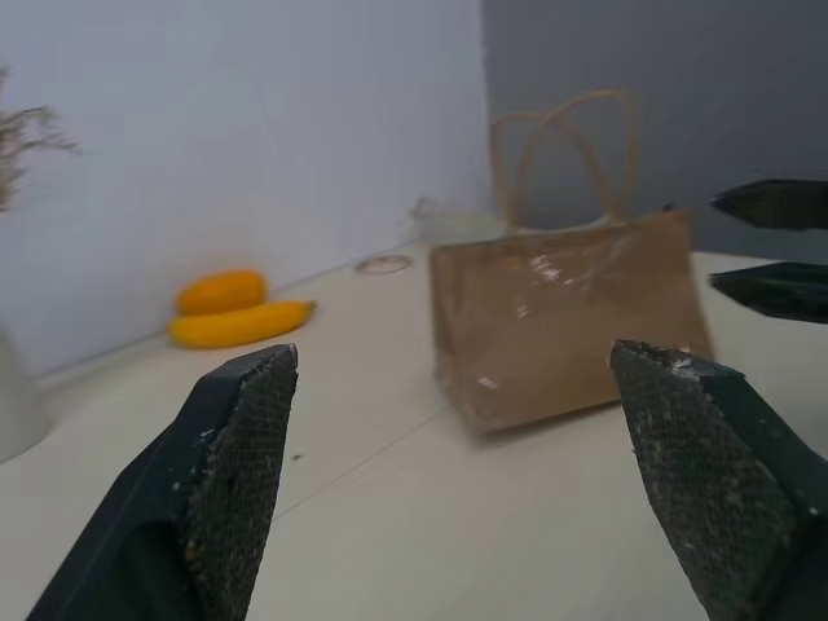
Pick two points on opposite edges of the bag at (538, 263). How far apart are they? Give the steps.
Actual span ≈ 19.3 cm
Edges: (433, 290), (687, 225)
Span in pixels = sqrt((687 - 433)^2 + (290 - 225)^2) = 262 px
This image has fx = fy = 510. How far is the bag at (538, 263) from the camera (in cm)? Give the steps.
Depth = focal length * actual span / span in pixels = 510 * 19.3 / 262 = 37.6 cm
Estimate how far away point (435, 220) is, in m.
0.786
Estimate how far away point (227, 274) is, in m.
0.654
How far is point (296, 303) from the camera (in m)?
0.603
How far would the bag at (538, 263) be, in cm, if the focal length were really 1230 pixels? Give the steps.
Depth = focal length * actual span / span in pixels = 1230 * 19.3 / 262 = 90.6 cm
